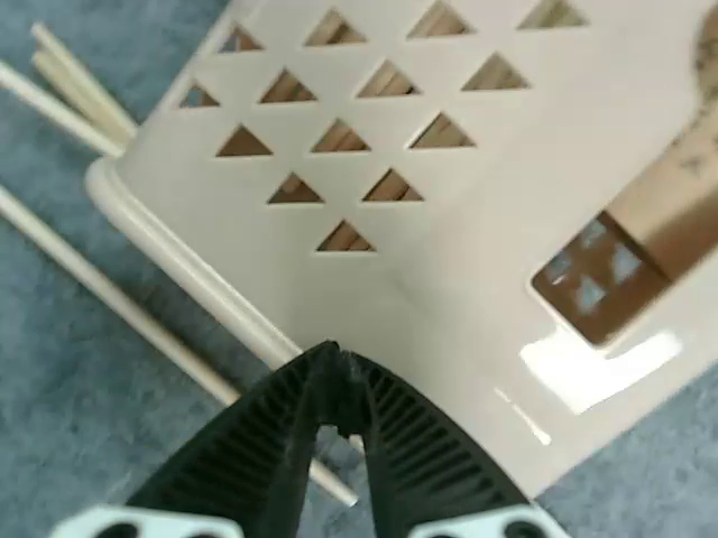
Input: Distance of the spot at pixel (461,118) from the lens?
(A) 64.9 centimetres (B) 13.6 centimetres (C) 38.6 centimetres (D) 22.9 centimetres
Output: B
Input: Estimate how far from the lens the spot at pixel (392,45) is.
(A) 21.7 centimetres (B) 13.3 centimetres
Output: B
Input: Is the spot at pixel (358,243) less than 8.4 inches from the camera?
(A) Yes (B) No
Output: A
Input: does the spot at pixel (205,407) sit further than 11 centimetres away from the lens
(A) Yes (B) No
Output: A
